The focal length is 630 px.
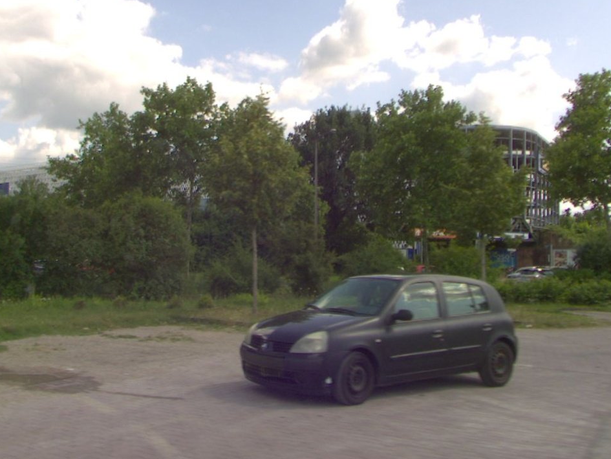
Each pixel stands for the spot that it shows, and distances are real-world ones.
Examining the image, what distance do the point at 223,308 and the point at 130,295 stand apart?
5.26 meters

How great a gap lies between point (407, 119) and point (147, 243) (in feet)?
63.7

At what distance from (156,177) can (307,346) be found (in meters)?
25.6

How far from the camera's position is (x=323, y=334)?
6.96 metres

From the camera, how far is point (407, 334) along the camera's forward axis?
7414 millimetres

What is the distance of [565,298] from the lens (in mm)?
24932

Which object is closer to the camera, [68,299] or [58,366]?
[58,366]

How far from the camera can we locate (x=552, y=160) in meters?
45.8

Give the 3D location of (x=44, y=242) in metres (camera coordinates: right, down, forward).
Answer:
(-9.17, 0.43, 21.45)

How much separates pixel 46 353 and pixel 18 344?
4.63 feet

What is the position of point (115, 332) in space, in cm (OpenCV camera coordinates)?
(-410, 214, 1326)

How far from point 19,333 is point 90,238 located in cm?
1033

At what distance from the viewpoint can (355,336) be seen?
699 cm

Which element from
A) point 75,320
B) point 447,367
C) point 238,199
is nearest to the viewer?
point 447,367

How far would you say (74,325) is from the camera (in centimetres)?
1348

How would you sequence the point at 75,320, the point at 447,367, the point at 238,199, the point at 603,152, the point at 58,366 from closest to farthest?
the point at 447,367 → the point at 58,366 → the point at 75,320 → the point at 238,199 → the point at 603,152

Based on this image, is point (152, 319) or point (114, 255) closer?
point (152, 319)

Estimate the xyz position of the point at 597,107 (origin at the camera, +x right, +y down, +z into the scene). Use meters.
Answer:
(18.63, -7.49, 43.94)

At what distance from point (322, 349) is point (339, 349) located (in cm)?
18

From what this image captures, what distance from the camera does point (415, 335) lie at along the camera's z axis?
7.51 m

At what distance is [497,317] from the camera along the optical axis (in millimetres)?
8449

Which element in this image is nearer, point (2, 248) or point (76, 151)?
point (2, 248)

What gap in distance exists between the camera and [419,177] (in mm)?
35631
